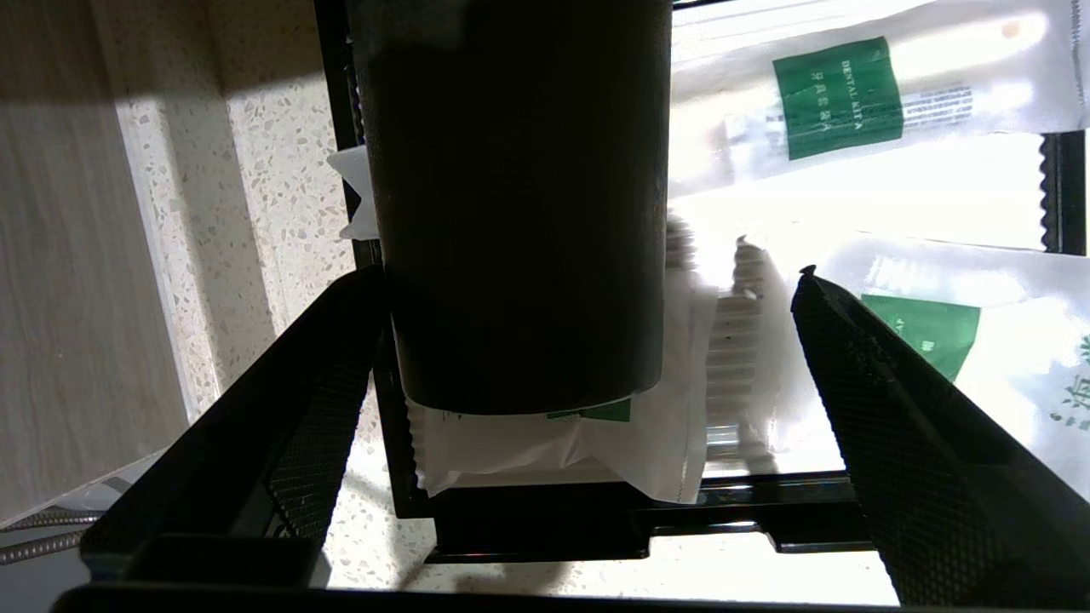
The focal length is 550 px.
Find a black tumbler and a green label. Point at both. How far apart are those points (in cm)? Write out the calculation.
Black tumbler: pixel (516, 86), depth ≈ 9.5 cm
Green label: pixel (838, 83), depth ≈ 15.7 cm
Gap across the image ≈ 9.3 cm
Depth gap = 15.7 - 9.5 = 6.2 cm
Straight-line distance = √(gap across the image² + depth gap²) = √(9.3² + 6.2²) = 11.2 cm
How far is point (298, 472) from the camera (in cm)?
8.7
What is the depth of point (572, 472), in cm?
18.3
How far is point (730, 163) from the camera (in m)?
0.164
